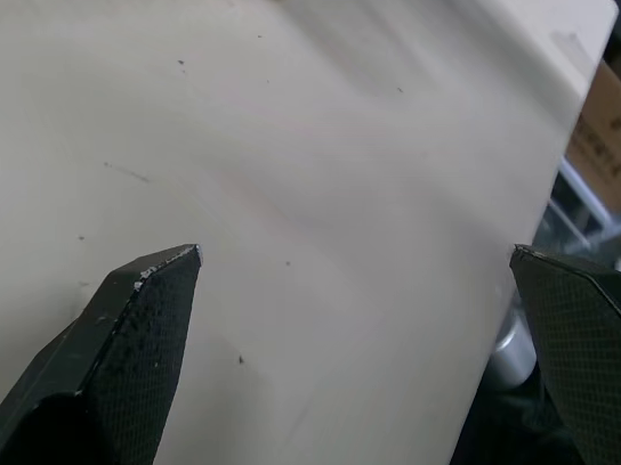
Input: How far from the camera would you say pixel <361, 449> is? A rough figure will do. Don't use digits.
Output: Twelve centimetres.
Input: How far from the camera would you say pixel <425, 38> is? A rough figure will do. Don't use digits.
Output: Twenty-five centimetres.
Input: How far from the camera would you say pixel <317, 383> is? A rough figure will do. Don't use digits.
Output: Twelve centimetres.
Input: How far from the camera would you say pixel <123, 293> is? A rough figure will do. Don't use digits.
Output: Seven centimetres.
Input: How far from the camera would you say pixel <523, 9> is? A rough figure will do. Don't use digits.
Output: Thirty-seven centimetres.
